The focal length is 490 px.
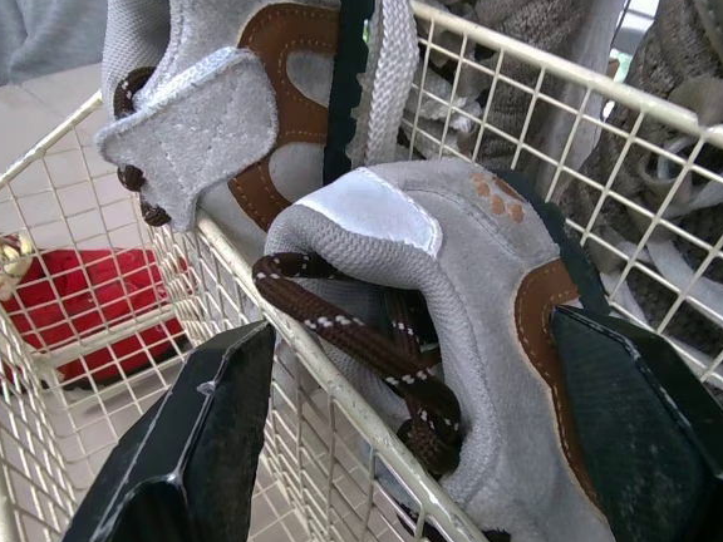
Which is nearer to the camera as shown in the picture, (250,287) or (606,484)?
(606,484)

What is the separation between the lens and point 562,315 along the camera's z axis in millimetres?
99

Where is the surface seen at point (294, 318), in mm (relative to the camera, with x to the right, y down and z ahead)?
(-13, 9, 94)

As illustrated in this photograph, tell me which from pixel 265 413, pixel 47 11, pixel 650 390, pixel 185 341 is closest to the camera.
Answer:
pixel 650 390

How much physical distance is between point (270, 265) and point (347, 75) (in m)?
0.066

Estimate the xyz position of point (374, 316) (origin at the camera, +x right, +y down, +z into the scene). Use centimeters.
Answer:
(0.3, 1.0, 10.6)

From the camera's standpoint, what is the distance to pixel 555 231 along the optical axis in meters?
0.119

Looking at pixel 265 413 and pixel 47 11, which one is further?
pixel 47 11

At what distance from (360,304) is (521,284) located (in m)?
0.034

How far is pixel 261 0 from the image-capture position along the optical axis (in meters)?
0.123

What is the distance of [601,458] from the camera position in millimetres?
82

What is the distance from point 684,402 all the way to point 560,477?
3.2 centimetres

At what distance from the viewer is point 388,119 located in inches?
5.44

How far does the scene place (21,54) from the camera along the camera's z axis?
20.59 inches

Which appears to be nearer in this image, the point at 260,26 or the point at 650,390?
the point at 650,390

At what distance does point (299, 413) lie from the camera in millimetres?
131

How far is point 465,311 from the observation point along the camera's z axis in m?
0.090

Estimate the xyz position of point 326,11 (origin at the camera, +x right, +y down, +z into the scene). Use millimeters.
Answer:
(-9, -69, 130)

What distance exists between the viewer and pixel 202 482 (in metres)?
0.064

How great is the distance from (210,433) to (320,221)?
0.041m

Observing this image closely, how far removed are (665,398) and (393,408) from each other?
46mm

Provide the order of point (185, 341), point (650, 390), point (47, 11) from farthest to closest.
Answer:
point (47, 11) > point (185, 341) > point (650, 390)
